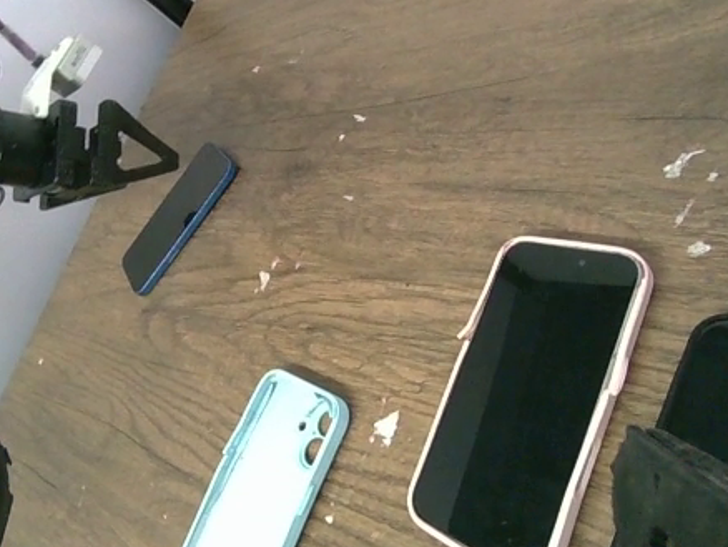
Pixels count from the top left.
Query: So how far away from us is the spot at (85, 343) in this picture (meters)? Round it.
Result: 0.60
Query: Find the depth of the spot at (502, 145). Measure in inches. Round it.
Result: 15
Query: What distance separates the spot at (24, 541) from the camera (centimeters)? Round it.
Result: 53
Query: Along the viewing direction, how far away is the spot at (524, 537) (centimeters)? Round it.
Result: 28
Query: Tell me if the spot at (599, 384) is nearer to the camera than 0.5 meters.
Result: yes
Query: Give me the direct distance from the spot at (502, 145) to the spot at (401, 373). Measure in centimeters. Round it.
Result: 15
